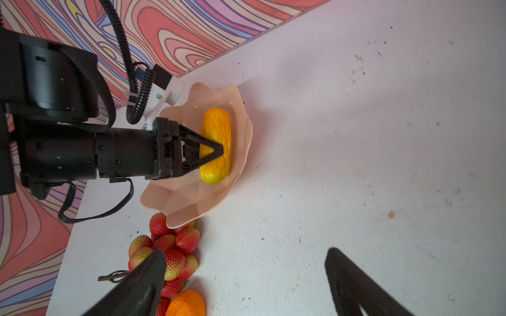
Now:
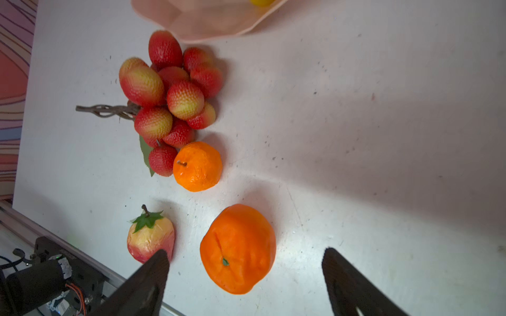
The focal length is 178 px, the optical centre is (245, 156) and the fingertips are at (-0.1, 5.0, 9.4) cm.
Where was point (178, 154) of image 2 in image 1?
[169, 307]
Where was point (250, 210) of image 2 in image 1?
out of view
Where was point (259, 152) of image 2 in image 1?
[232, 293]
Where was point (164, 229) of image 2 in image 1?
out of view
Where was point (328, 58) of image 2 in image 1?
[266, 212]
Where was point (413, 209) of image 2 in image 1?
out of view
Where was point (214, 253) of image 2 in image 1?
out of view
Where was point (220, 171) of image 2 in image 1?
[204, 315]
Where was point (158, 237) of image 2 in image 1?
out of view
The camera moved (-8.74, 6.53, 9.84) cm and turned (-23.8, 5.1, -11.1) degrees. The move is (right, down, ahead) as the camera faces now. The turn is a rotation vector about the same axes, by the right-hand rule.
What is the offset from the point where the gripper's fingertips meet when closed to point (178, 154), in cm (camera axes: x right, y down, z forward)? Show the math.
In image 1: (169, 307)
Lens distortion: small, but non-square pixels can throw off triangulation
Depth ≈ 20.9 cm
Right of the camera = (x - centre x) * depth / focal length = (178 - 245) * 20.9 / 178 = -7.9 cm
Down from the camera = (y - centre y) * depth / focal length = (154 - 156) * 20.9 / 178 = -0.2 cm
From the fingertips = (right, down, depth) - fingertips = (-7.9, -0.2, 20.9) - (-0.1, 5.0, 9.4) = (-7.8, -5.2, 11.5) cm
Would closing now pinch that exact spot? no
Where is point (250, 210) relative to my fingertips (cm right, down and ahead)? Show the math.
In image 1: out of view, so can't triangulate
Depth ≈ 17.8 cm
Right of the camera ≈ 0.5 cm
Down from the camera ≈ 5.1 cm
From the fingertips = (right, down, depth) - fingertips = (0.5, 5.1, 17.8) - (-0.1, 5.0, 9.4) = (0.6, 0.1, 8.4) cm
Would closing now pinch that exact spot? no
